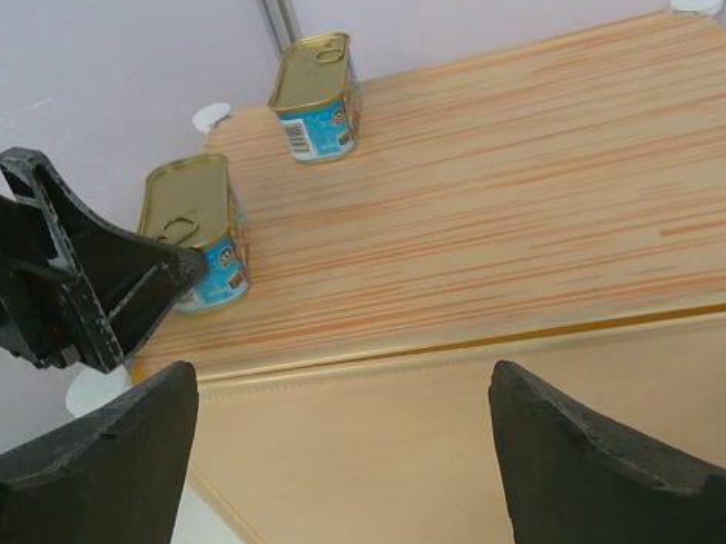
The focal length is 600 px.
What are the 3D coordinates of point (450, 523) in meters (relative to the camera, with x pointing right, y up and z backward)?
(0.063, -0.180, -0.422)

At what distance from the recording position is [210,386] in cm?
31.4

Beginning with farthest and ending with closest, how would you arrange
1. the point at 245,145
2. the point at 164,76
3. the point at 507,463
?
the point at 164,76 > the point at 245,145 > the point at 507,463

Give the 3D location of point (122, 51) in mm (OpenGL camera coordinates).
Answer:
(-274, 250, -690)

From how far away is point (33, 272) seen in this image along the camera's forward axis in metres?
0.247

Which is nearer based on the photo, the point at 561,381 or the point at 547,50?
the point at 561,381

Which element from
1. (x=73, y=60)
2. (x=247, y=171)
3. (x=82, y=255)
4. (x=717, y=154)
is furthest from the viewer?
(x=73, y=60)

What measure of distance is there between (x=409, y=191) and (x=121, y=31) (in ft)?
1.543

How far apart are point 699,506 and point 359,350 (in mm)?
244

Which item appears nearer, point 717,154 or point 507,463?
point 507,463

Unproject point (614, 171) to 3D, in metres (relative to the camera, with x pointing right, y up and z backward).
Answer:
(0.146, 0.058, -0.355)

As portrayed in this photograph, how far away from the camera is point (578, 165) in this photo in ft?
1.206

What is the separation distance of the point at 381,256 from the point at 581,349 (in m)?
0.123

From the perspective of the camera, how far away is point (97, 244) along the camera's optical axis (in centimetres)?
26.5

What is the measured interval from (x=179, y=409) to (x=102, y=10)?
0.662 m

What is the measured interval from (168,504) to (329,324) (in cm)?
20.2

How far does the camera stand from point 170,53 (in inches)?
28.86

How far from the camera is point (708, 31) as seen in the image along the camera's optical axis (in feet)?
1.439

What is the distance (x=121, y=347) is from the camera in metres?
0.278

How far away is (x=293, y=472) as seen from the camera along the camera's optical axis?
375 millimetres

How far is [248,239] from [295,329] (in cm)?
10.0

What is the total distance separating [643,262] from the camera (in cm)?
29.9

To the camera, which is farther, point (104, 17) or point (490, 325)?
point (104, 17)
